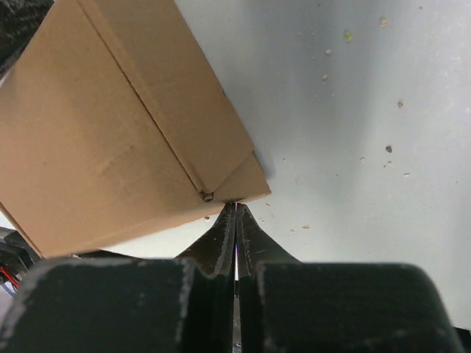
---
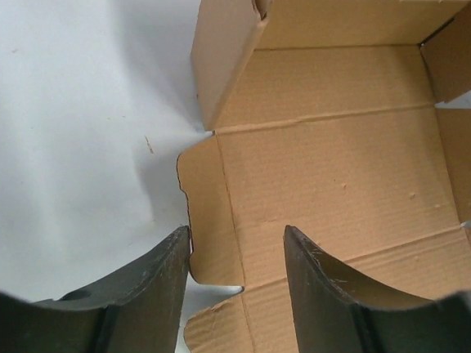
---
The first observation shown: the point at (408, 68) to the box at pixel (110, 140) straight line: 12.6 cm
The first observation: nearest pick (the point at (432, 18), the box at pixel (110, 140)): the point at (432, 18)
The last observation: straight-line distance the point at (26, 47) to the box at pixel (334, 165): 18.3 cm
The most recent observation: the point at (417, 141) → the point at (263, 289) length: 15.0 cm
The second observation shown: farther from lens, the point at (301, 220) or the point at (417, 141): the point at (417, 141)
